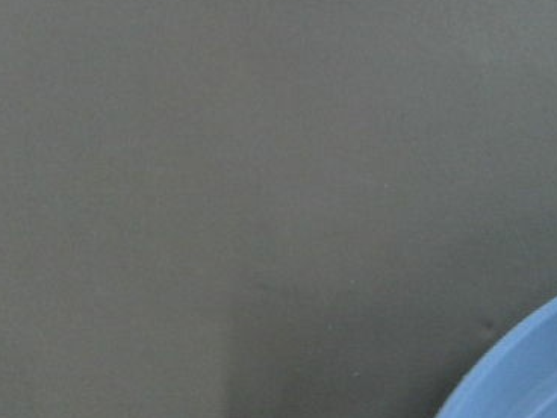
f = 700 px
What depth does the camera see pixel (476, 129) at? About 21.0 cm.
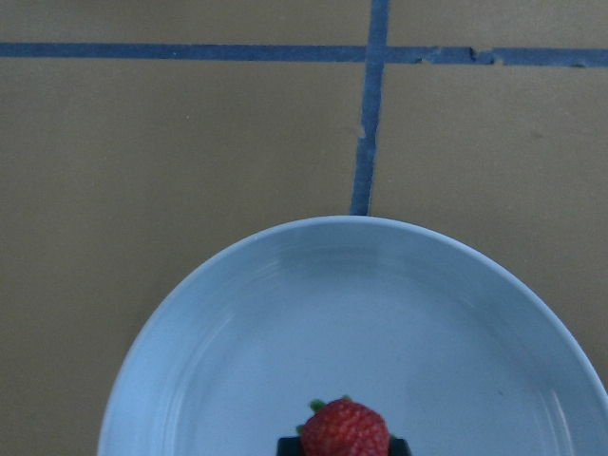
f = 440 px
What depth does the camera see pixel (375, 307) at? About 19.9 cm.
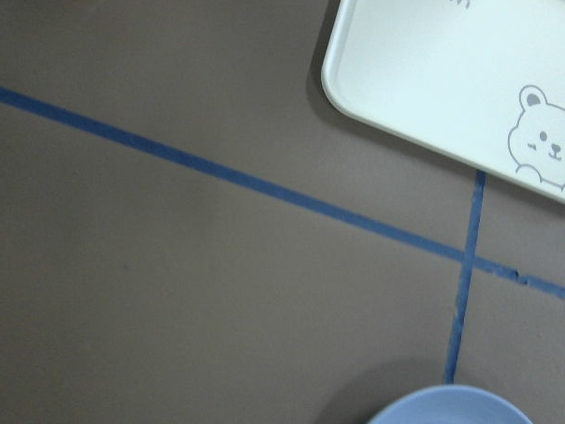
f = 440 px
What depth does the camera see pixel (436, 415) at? About 31.9 cm.
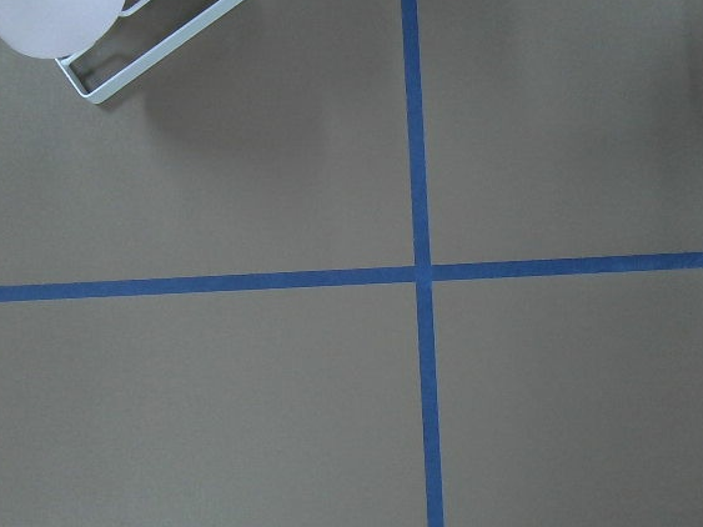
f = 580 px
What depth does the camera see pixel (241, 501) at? About 36.2 cm.
